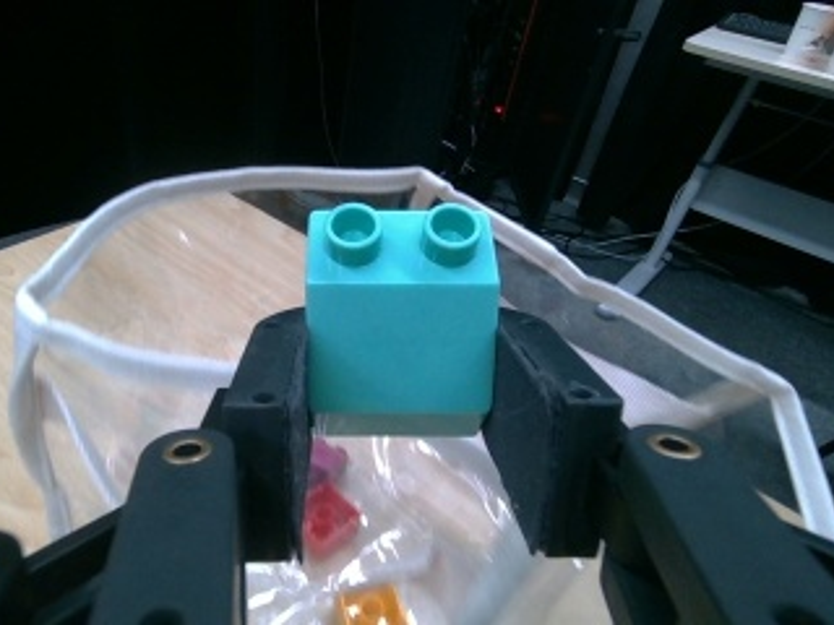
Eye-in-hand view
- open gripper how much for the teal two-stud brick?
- Something like 32mm.
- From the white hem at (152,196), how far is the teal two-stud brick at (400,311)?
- Approximately 180mm.
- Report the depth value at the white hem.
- About 241mm.
